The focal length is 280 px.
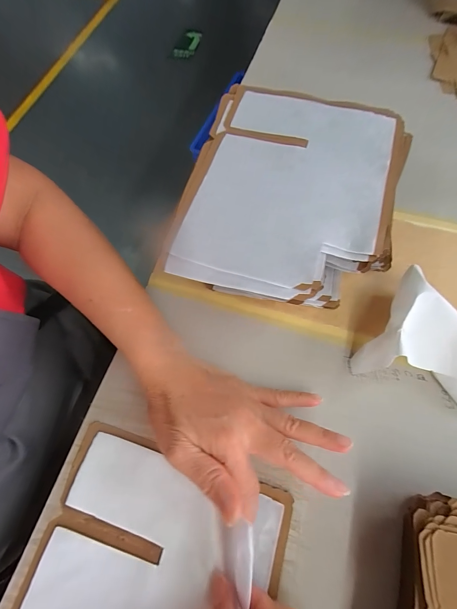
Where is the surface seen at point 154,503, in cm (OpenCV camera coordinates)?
(-6.3, 16.9, 24.1)

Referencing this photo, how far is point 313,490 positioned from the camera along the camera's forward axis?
9.54 inches

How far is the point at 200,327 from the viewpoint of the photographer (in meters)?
0.30

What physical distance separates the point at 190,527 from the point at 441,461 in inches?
8.74

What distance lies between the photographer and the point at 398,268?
0.32 metres

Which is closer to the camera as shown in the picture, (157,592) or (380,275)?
(157,592)

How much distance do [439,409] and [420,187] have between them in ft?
0.88

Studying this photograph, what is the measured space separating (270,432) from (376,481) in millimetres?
108

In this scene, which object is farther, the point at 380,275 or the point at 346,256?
the point at 380,275

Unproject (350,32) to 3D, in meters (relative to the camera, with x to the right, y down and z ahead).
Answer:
(0.217, -0.482, 0.503)

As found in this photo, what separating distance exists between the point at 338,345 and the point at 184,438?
0.17m

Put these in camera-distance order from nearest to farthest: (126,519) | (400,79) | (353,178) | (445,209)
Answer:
(126,519) < (353,178) < (445,209) < (400,79)

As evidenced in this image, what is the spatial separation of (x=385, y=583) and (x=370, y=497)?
2.21 inches

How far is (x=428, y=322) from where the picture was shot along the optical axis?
256 millimetres

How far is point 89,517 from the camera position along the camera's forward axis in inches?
9.53

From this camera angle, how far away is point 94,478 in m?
0.25

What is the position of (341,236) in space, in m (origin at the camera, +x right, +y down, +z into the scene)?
(0.106, -0.064, 0.268)

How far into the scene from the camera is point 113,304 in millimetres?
249

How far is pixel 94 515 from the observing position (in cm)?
24.1

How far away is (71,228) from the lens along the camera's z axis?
268 millimetres

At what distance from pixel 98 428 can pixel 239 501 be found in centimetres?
15.3

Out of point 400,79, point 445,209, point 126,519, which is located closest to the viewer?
point 126,519

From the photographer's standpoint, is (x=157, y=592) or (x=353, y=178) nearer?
(x=157, y=592)
